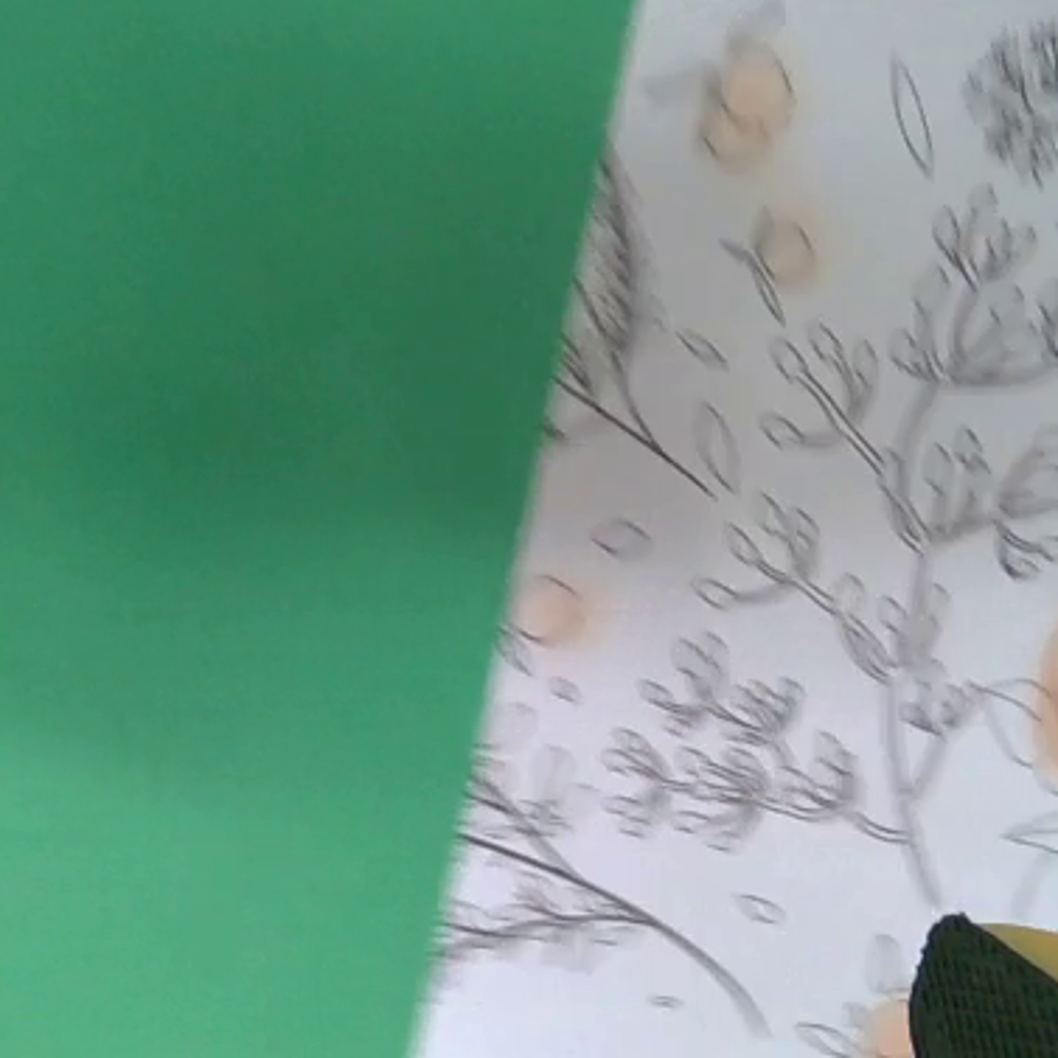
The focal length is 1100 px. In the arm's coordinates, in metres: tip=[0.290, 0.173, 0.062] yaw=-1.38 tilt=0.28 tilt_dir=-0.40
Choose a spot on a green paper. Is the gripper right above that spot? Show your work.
Green paper: pixel (18, 298)
Spot straight below the gripper: (323, 752)
Error right in the image ~ -0.035 m
Error up in the image ~ 0.059 m
Image right, in the arm's axes = (cos(yaw), sin(yaw)) = (cos(-1.38), sin(-1.38)) = (0.190, -0.982)
Image up, in the arm's axes = (-sin(yaw), cos(yaw)) = (0.982, 0.190)
Move = error right * image right + error up * image up = -0.035 * (0.190, -0.982) + 0.059 * (0.982, 0.190) = (0.051, 0.046) m
New position = tip + move = (0.290, 0.173) + (0.051, 0.046) = (0.341, 0.219) m
Distance to move = sqrt(0.051**2 + 0.046**2) = 0.069 m
Lined up (within 0.02 m)? 0.069 >= 0.02, so no
